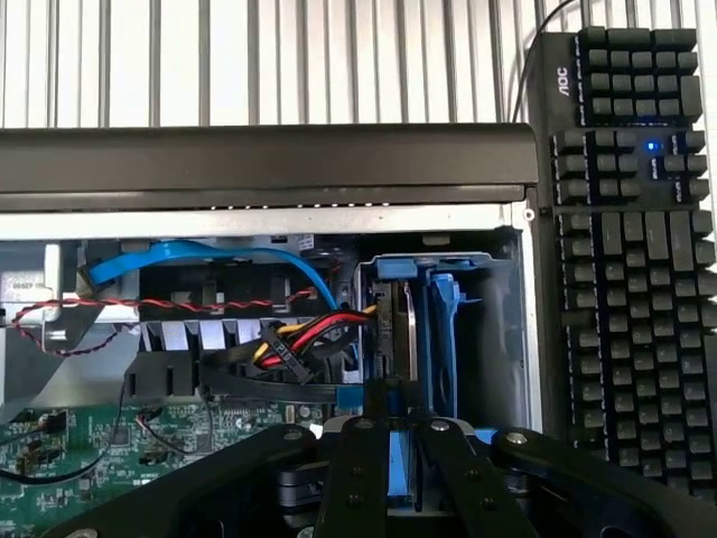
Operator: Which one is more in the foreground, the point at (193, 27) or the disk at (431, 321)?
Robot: the disk at (431, 321)
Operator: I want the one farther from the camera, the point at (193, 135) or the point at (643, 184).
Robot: the point at (643, 184)
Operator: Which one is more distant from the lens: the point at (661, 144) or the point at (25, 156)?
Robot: the point at (661, 144)
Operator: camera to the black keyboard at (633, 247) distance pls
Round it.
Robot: 33 cm
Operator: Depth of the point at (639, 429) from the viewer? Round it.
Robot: 32 cm
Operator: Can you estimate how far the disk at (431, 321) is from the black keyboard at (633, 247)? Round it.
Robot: 21 cm
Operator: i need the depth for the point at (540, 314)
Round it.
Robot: 36 cm
